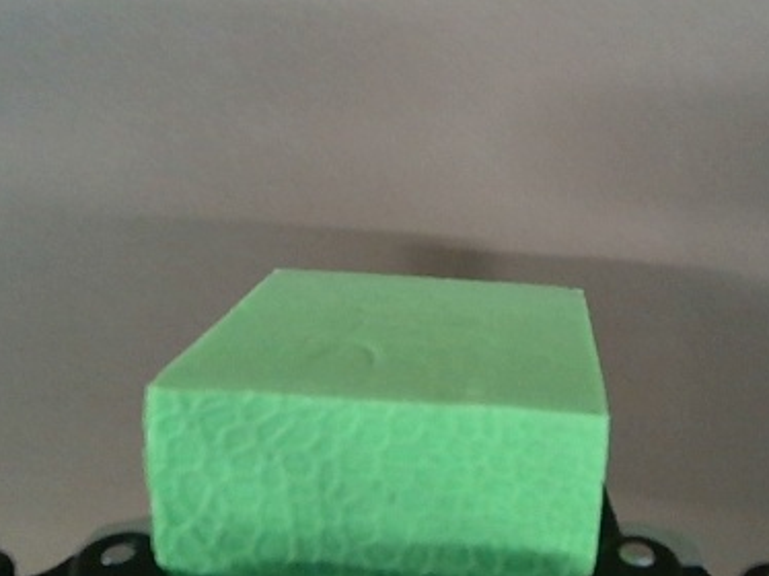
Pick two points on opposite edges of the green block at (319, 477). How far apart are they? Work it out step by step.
Real size ~ 6.2 cm
Opposite edges: (149, 477), (601, 477)
Size in pixels = 601 - 149 = 452 px
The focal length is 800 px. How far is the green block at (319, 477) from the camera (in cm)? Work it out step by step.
Distance = focal length * real size / size in pixels = 800 * 6.2 / 452 = 11.0 cm
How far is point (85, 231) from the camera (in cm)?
20.9
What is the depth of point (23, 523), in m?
0.237
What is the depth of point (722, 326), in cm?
20.6
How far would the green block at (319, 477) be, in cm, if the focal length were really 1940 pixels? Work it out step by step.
Distance = focal length * real size / size in pixels = 1940 * 6.2 / 452 = 26.6 cm
